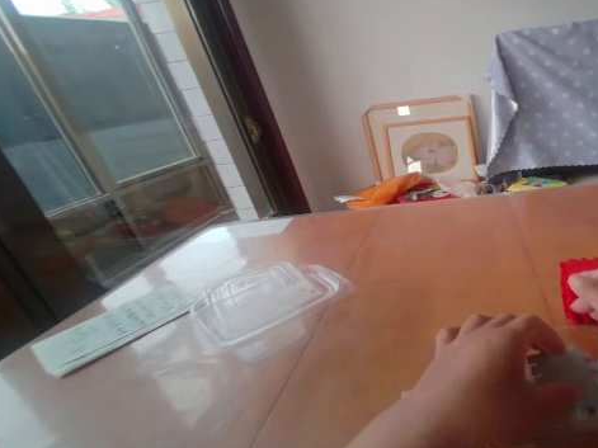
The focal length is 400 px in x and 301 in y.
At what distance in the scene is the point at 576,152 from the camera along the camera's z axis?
125.0cm

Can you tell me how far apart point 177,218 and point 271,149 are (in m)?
0.762

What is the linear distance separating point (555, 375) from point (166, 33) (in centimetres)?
190.7

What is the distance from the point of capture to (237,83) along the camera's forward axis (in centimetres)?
157.8

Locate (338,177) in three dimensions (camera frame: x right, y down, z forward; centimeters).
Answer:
(17.2, -28.1, 193.9)

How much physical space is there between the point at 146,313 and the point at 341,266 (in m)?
0.309

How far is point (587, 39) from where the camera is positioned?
1.017 m

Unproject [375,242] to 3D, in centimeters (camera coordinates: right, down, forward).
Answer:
(14.5, 4.9, 81.4)

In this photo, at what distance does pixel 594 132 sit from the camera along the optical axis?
1.180 m

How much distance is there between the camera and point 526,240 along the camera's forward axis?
65.1cm

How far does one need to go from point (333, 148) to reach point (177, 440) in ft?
5.019

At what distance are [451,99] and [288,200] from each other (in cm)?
92.7

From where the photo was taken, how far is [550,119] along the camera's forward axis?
1206mm

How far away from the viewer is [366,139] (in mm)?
1786

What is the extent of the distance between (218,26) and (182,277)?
1166 mm

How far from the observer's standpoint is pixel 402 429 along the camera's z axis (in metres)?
0.276

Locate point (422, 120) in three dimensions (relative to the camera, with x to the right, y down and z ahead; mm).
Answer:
(503, -582, 1638)

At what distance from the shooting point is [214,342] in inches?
22.51
